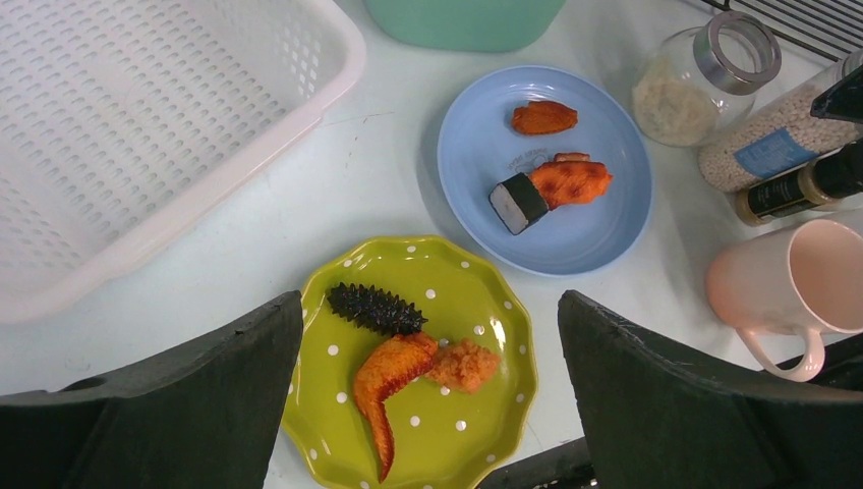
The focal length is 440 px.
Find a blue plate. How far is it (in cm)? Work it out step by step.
Position in the image: (582, 234)
Edge pixels: (487, 75), (603, 265)
Apparent size = sqrt((603 - 487)^2 + (265 - 75)^2) = 223 px
Real size ≈ 19.7 cm
Depth = focal length * real size / apparent size = 440 * 19.7 / 223 = 38.9 cm
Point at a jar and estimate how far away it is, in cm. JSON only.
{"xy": [711, 65], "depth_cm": 34.9}
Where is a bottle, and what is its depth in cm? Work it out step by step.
Position in the image: (819, 183)
Edge pixels: (795, 169), (812, 208)
Apparent size = sqrt((812 - 795)^2 + (208 - 169)^2) = 43 px
Real size ≈ 3.6 cm
Depth = focal length * real size / apparent size = 440 * 3.6 / 43 = 36.8 cm
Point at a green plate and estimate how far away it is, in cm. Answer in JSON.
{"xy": [457, 430], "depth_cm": 32.7}
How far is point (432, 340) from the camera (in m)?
0.303
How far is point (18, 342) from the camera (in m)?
0.296
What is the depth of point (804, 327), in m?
0.328
